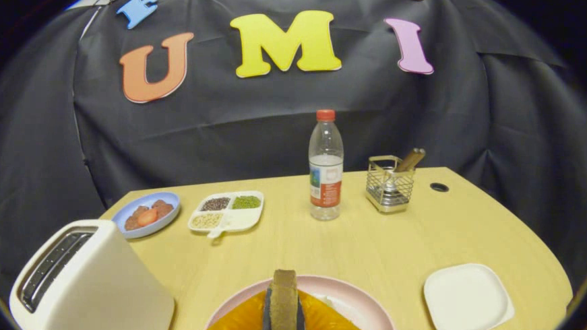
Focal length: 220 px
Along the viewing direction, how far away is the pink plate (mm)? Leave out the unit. 196
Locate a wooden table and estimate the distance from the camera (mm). column 364, row 248, 319 millimetres
